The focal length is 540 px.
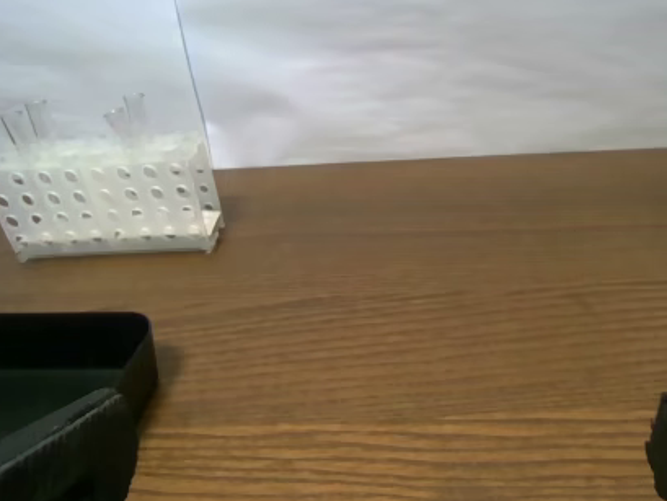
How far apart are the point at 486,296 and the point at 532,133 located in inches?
11.24

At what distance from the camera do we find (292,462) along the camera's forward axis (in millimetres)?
290

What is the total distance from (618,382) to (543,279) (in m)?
0.112

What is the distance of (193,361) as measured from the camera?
0.370 meters

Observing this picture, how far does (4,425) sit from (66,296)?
0.449ft

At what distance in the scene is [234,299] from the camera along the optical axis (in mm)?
426

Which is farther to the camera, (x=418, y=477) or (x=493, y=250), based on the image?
(x=493, y=250)

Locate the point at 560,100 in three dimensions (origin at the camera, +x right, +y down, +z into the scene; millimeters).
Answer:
(252, -167, 572)

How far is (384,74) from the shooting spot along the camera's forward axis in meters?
0.578

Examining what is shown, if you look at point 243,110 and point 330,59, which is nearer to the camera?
point 330,59

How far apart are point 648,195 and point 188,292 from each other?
439 mm

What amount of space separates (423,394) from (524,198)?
27.7 cm

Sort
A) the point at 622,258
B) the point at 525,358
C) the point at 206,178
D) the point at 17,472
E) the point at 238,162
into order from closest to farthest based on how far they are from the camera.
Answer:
the point at 17,472
the point at 525,358
the point at 622,258
the point at 206,178
the point at 238,162

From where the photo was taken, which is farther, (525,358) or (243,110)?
(243,110)

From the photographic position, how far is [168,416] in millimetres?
331

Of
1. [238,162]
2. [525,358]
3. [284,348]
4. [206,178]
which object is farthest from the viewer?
[238,162]

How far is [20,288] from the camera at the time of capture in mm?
475

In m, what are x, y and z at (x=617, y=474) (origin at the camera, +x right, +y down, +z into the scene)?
(0.146, 0.115, 0.258)

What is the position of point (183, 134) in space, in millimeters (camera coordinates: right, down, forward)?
(-133, -104, 497)

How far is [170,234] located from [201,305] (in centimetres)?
9.3

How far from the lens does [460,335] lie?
1.181ft

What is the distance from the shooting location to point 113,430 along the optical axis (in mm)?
97

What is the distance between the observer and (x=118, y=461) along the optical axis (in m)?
0.098
